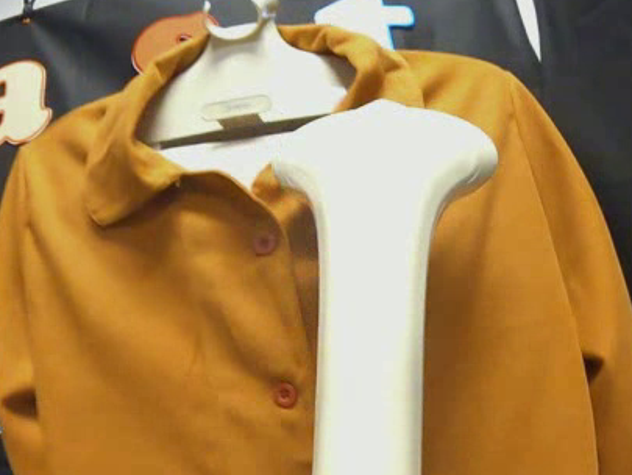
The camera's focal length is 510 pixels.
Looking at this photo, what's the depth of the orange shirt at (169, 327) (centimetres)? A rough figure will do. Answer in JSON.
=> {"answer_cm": 32}
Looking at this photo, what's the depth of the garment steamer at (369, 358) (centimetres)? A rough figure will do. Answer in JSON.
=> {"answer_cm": 12}
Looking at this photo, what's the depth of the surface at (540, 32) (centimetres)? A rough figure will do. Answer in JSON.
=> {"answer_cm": 107}
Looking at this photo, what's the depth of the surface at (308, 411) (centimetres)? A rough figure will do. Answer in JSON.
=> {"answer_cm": 29}
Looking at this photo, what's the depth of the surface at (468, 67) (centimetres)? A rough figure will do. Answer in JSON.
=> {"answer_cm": 37}
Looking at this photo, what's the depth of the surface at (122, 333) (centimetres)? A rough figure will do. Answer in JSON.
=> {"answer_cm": 32}
